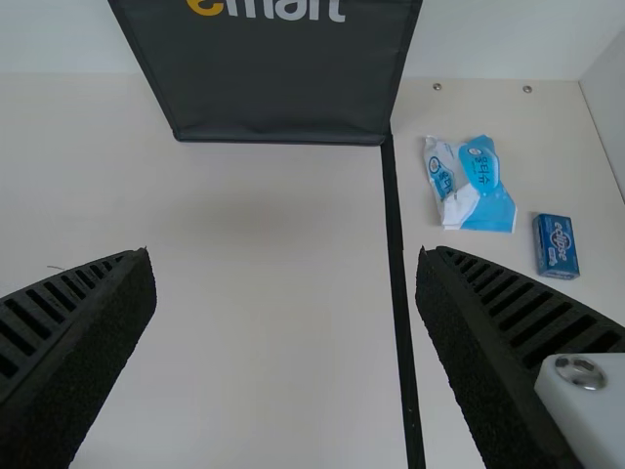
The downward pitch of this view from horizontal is 65 degrees.
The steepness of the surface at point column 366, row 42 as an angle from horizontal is 87 degrees.
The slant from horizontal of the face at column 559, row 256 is 1 degree.
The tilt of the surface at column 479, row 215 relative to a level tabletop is 51 degrees.
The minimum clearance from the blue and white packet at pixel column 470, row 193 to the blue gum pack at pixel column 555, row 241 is 3.8 cm.
